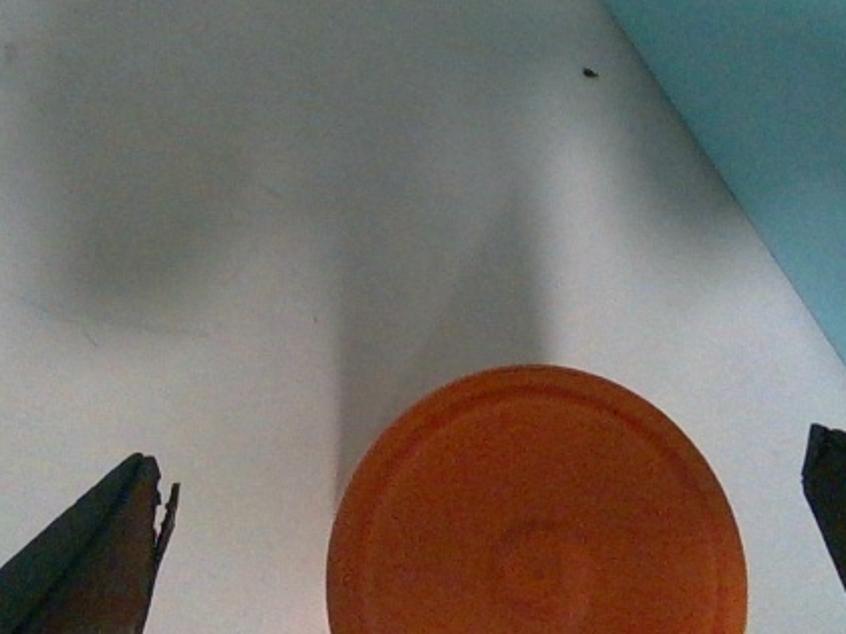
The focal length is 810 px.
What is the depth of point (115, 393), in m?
0.159
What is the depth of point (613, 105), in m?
0.181
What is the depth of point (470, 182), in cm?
17.4
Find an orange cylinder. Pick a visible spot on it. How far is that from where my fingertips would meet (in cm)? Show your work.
Where the fingertips would meet: pixel (448, 461), depth ≈ 10.0 cm
Orange cylinder: pixel (536, 558), depth ≈ 8.5 cm
Forward = object depth − fingertip depth = 8.5 − 10.0 = -1.5 cm
Right of the fingertips ≈ 0.8 cm
Down from the fingertips ≈ 0.7 cm
Distance = √(forward² + right² + down²) = √((-1.5)² + 0.8² + 0.7²) = 1.8 cm
